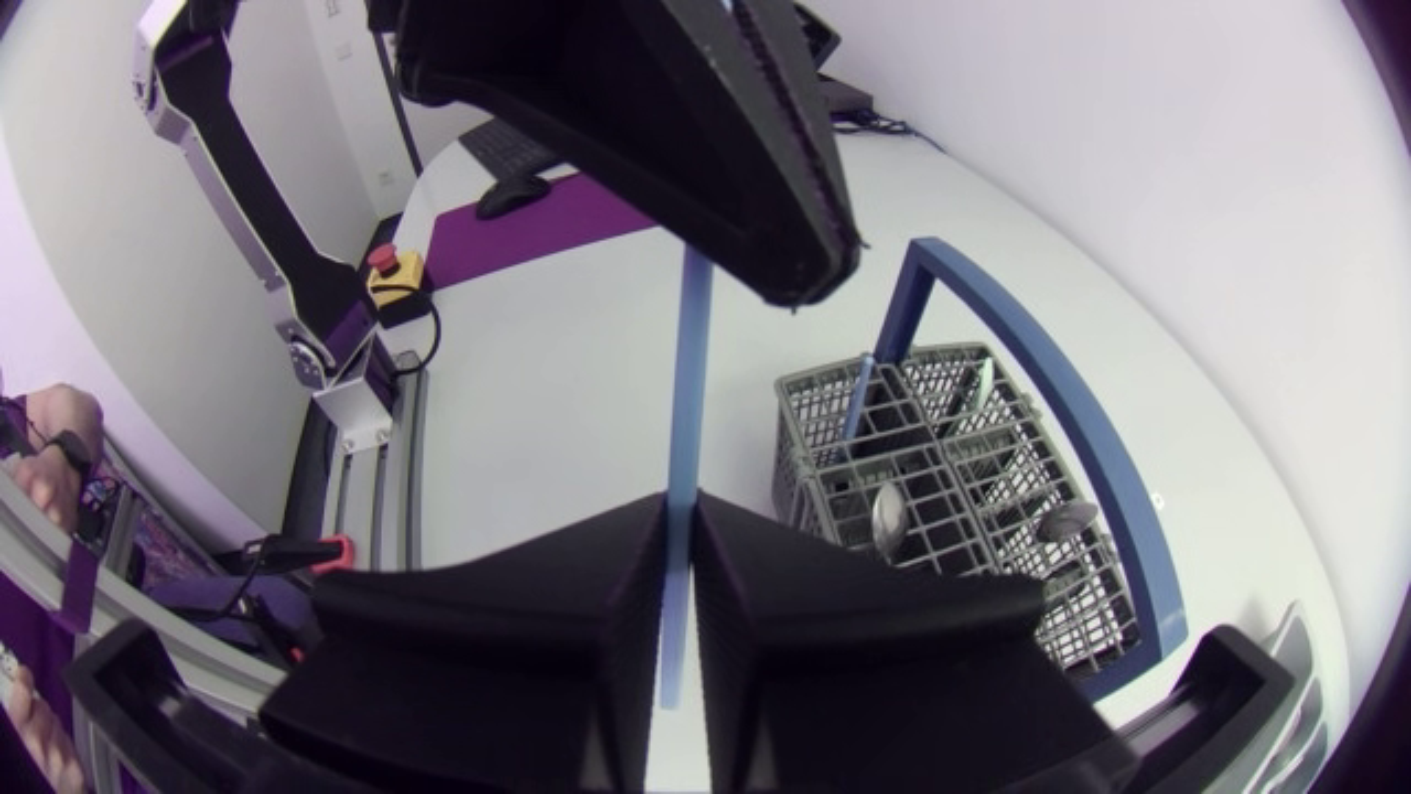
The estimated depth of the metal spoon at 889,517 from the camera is 17.9 centimetres.
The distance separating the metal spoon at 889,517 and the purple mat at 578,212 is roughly 63.2 centimetres.
